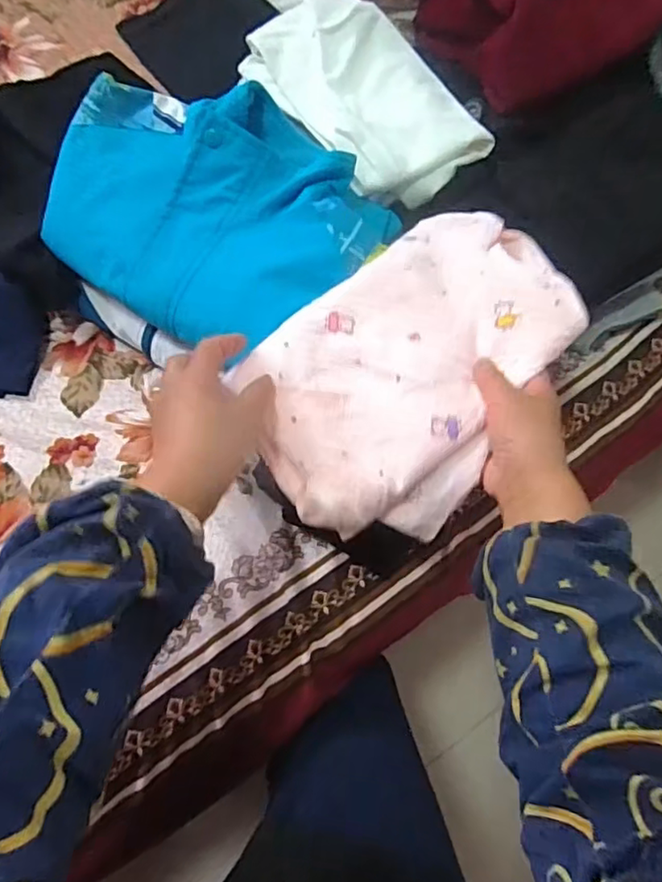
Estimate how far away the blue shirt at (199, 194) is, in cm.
54.5
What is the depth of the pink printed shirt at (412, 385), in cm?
47.7
